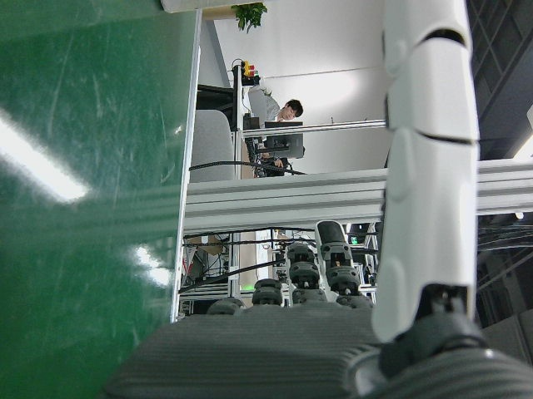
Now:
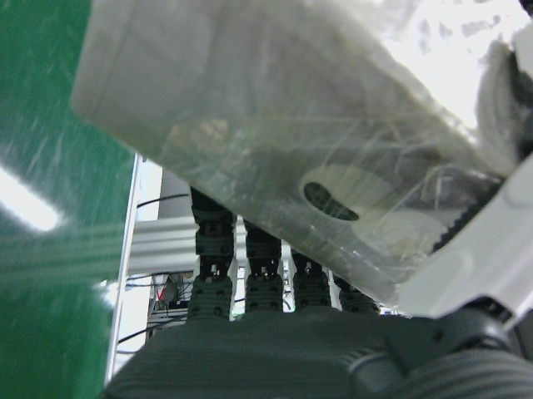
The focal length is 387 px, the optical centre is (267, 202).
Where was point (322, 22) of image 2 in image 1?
out of view
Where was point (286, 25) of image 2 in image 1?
out of view
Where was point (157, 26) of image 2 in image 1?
out of view
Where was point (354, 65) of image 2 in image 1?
out of view
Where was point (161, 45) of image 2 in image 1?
out of view
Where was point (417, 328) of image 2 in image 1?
on the gripper
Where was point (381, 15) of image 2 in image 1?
out of view
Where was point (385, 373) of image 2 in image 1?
on the gripper
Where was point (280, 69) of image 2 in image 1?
out of view
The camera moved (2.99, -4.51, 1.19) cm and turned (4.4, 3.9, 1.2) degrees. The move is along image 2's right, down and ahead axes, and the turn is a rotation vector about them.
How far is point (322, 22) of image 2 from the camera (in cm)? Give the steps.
Same point in image 1: out of view, so can't triangulate
Depth by eye ≈ 7.5 cm
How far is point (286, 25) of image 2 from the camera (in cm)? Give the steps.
Same point in image 1: out of view, so can't triangulate
Depth by eye ≈ 7.6 cm
